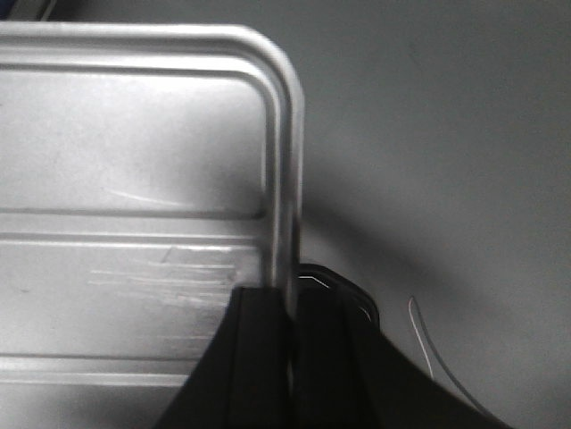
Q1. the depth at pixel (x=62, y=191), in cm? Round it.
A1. 14 cm

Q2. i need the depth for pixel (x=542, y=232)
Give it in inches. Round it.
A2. 40 in

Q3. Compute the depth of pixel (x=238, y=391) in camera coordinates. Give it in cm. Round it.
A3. 7 cm

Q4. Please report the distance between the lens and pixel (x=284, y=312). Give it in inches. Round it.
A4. 4 in

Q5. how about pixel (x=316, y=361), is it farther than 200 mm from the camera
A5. Nope

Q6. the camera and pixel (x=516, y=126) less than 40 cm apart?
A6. Nope

